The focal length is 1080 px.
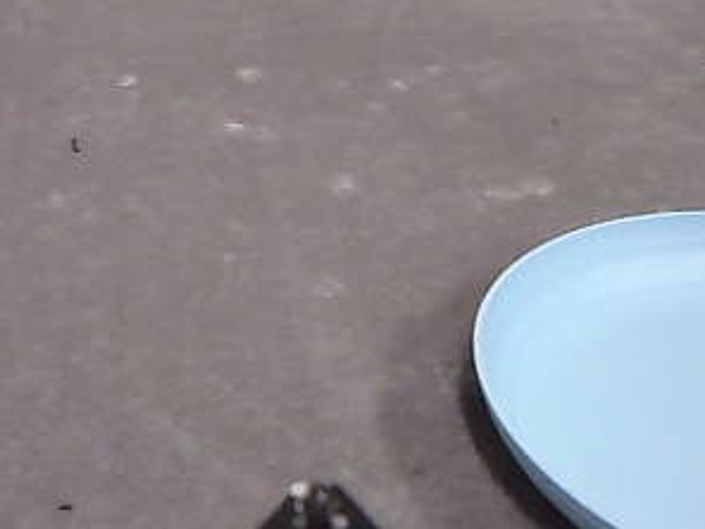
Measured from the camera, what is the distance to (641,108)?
0.56 metres

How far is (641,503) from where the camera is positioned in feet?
0.99

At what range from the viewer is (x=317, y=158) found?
500 millimetres

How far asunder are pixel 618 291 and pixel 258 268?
0.436ft

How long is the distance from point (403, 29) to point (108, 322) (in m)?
0.35

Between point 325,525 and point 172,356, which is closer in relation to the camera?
point 325,525

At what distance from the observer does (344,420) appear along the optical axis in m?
0.33

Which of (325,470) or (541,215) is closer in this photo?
(325,470)

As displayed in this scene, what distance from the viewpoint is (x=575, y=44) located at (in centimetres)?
64.6

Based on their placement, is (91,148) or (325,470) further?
(91,148)

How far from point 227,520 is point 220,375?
68mm

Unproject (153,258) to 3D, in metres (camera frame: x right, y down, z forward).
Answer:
(-0.077, -0.002, 0.416)

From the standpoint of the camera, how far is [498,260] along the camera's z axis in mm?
424

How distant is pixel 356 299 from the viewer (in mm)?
395

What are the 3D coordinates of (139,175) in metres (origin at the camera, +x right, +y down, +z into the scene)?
(-0.095, -0.040, 0.479)

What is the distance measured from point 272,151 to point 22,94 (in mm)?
145

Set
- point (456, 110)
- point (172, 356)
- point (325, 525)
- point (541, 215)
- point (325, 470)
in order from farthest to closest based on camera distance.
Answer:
point (456, 110) → point (541, 215) → point (172, 356) → point (325, 470) → point (325, 525)

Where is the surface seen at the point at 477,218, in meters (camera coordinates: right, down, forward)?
(0.052, -0.019, 0.456)

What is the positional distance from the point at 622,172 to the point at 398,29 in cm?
21.5

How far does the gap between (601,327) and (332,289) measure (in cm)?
9.8

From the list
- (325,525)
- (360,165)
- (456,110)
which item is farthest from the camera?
(456,110)

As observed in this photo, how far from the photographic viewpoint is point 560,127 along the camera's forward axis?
540 mm

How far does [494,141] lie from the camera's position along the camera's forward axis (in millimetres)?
523
